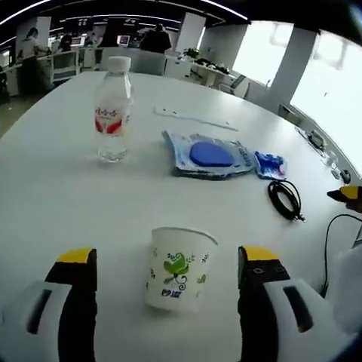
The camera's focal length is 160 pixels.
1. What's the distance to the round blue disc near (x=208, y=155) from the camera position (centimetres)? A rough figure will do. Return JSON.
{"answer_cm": 33}
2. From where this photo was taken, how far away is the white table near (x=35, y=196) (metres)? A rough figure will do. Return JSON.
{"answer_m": 0.17}
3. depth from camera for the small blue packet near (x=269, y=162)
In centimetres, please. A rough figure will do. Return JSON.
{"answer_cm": 39}
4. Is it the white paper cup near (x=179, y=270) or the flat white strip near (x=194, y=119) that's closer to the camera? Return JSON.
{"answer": "white paper cup"}
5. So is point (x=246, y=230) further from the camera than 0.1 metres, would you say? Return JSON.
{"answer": true}
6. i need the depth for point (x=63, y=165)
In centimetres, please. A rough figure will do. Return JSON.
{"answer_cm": 22}
